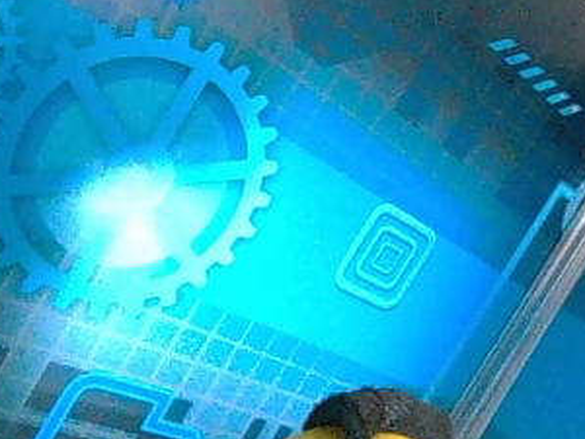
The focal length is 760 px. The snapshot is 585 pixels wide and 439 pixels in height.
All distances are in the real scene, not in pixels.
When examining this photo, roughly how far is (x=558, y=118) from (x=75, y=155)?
0.607 m

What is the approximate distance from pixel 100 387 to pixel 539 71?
0.621 meters

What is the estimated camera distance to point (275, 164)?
30.90 inches

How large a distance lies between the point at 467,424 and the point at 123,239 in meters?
0.577

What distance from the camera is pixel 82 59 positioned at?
65.3cm

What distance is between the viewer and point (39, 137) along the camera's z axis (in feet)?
2.168

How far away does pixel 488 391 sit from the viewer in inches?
41.18

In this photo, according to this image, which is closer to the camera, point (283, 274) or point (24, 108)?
point (24, 108)

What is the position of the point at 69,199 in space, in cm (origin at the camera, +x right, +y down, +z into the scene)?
(-19.9, -1.8, 69.4)

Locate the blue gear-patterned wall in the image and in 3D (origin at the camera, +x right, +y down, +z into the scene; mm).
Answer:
(112, 178), at (-164, -38, 706)

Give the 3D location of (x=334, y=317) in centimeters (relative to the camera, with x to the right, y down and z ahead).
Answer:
(5.1, 11.5, 90.2)

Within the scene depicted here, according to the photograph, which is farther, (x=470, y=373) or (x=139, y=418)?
(x=470, y=373)

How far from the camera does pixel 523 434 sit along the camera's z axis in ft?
3.320

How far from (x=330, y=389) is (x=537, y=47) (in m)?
0.487

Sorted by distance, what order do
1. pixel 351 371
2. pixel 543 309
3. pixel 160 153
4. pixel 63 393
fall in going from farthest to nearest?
pixel 543 309 > pixel 351 371 > pixel 63 393 > pixel 160 153

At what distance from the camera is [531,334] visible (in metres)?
1.042

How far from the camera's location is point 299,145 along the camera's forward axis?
788 mm

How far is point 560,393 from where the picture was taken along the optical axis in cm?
99.4
